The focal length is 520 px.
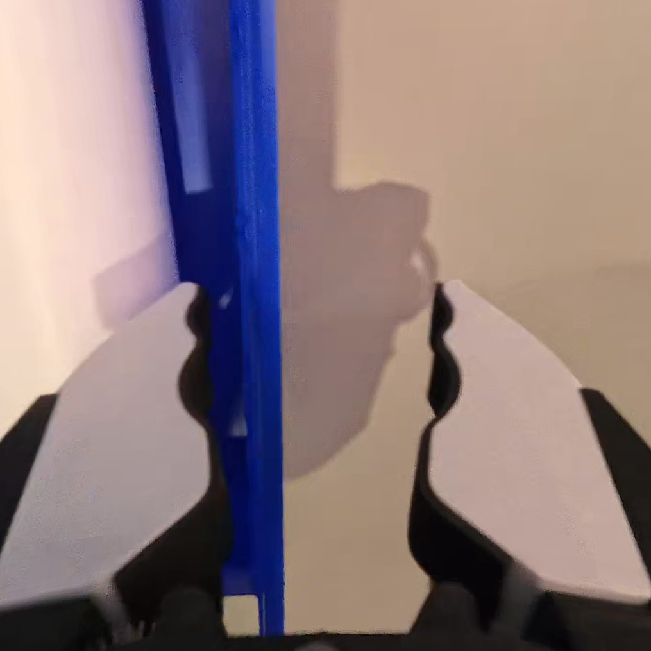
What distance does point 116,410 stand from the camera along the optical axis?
8.8 centimetres

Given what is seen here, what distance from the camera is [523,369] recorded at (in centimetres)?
9.8

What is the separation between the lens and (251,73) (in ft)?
0.340

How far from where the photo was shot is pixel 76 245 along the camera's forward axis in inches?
5.21

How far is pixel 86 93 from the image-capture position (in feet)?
0.414

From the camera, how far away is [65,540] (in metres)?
0.068

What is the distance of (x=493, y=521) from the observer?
0.229ft

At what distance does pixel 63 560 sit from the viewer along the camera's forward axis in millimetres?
65
